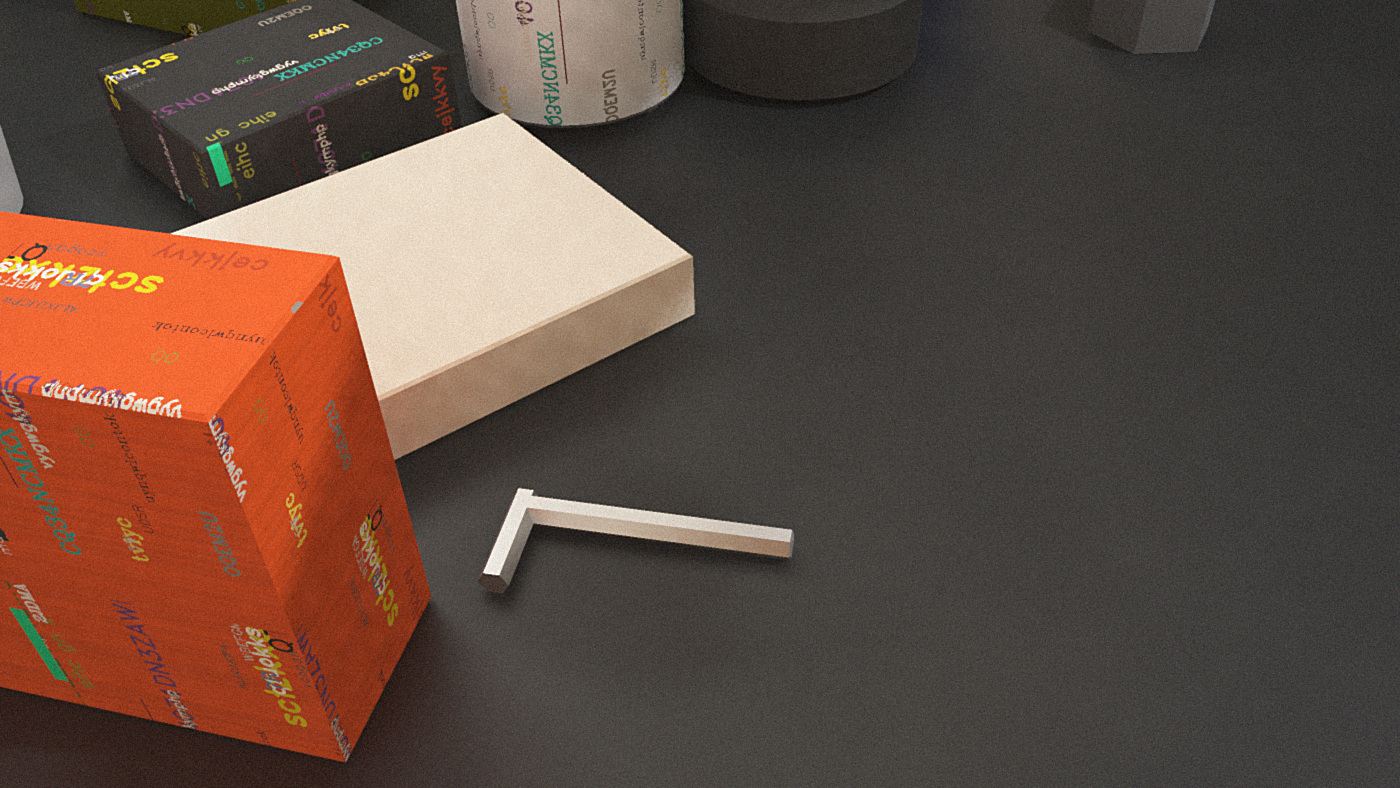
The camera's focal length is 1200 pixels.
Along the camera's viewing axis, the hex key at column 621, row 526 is 10.2 in out.
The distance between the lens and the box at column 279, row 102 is 13.9 in.
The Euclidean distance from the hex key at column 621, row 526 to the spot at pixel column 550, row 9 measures 7.0 in.
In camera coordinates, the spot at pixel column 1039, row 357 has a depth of 12.0 in.
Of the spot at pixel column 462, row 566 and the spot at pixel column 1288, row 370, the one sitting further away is the spot at pixel column 1288, row 370.
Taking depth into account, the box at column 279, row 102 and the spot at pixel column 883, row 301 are 7.3 in apart.
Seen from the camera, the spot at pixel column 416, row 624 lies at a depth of 9.7 in.
